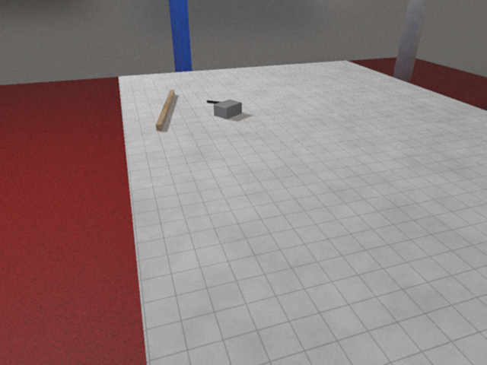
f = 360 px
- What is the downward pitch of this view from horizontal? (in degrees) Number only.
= 30
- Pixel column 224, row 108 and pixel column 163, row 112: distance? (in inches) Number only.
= 4.8
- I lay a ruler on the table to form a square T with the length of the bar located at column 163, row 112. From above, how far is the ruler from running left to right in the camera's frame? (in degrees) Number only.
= 4
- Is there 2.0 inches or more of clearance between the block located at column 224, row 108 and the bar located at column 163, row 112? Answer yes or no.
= yes
